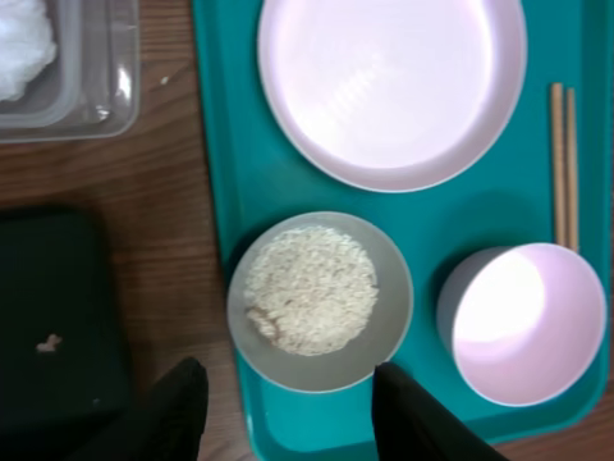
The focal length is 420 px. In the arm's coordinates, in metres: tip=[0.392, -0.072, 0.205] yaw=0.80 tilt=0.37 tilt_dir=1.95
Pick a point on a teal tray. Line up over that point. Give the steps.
Teal tray: pixel (488, 210)
Spot straight below the gripper: (247, 251)
Offset right in the picture ≈ 0.189 m
Offset up in the picture ≈ 0.025 m
Picture right, in the arm's axes = (cos(yaw), sin(yaw)) = (cos(0.80), sin(0.80)) = (0.697, 0.717)
Picture up, in the arm's axes = (-sin(yaw), cos(yaw)) = (-0.717, 0.697)
Move = offset right × picture right + offset up × picture up = 0.189 × (0.697, 0.717) + 0.025 × (-0.717, 0.697) = (0.114, 0.153) m
Target = tip + move = (0.392, -0.072) + (0.114, 0.153) = (0.506, 0.081) m
Distance to move = √(0.114² + 0.153²) = 0.191 m
Already lined up (within 0.02 m)? 0.191 ≥ 0.02, so no
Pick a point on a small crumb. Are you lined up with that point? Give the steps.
Small crumb: pixel (47, 347)
Spot straight below the gripper: (247, 251)
Offset right in the picture ≈ -0.136 m
Offset up in the picture ≈ -0.071 m
Picture right, in the arm's axes = (cos(yaw), sin(yaw)) = (cos(0.80), sin(0.80)) = (0.697, 0.717)
Picture up, in the arm's axes = (-sin(yaw), cos(yaw)) = (-0.717, 0.697)
Move = offset right × picture right + offset up × picture up = -0.136 × (0.697, 0.717) + (-0.071) × (-0.717, 0.697) = (-0.044, -0.147) m
Target = tip + move = (0.392, -0.072) + (-0.044, -0.147) = (0.348, -0.219) m
Distance to move = √((-0.044)² + (-0.147)²) = 0.153 m
Lined up (within 0.02 m)? 0.153 ≥ 0.02, so no
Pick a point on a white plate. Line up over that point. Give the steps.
White plate: pixel (394, 72)
Spot straight below the gripper: (247, 251)
Offset right in the picture ≈ 0.106 m
Offset up in the picture ≈ 0.123 m
Picture right, in the arm's axes = (cos(yaw), sin(yaw)) = (cos(0.80), sin(0.80)) = (0.697, 0.717)
Picture up, in the arm's axes = (-sin(yaw), cos(yaw)) = (-0.717, 0.697)
Move = offset right × picture right + offset up × picture up = 0.106 × (0.697, 0.717) + 0.123 × (-0.717, 0.697) = (-0.014, 0.162) m
Target = tip + move = (0.392, -0.072) + (-0.014, 0.162) = (0.378, 0.090) m
Distance to move = √((-0.014)² + 0.162²) = 0.163 m
Already lined up (within 0.02 m)? 0.163 ≥ 0.02, so no
